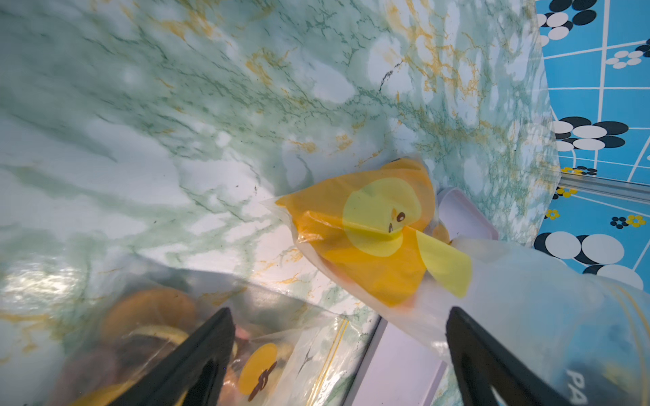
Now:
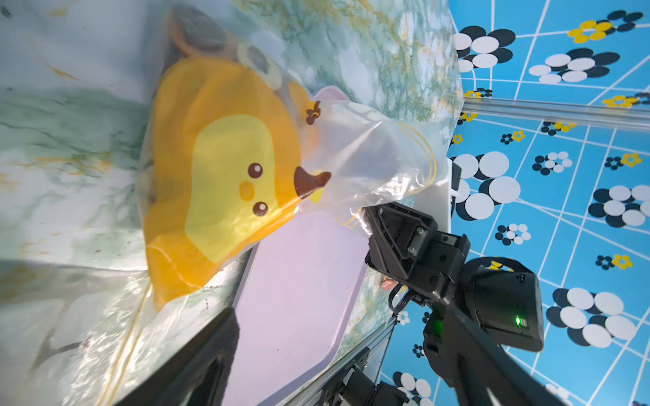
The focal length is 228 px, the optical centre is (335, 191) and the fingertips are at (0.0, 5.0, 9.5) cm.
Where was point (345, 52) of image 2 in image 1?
[468, 160]
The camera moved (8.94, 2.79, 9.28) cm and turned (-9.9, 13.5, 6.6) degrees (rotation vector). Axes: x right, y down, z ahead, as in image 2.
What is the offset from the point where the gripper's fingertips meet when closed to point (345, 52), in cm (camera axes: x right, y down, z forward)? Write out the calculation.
Same point in image 1: (468, 160)
Lens distortion: small, but non-square pixels can throw off triangulation
Estimated depth ≈ 25.1 cm
Right of the camera ≈ 1.1 cm
Down from the camera ≈ -14.3 cm
Offset = (right, down, depth) - fingertips = (1.1, -14.3, 25.1) - (0.0, 5.0, 9.5) = (1.1, -19.3, 15.6) cm
Between the fingers? no
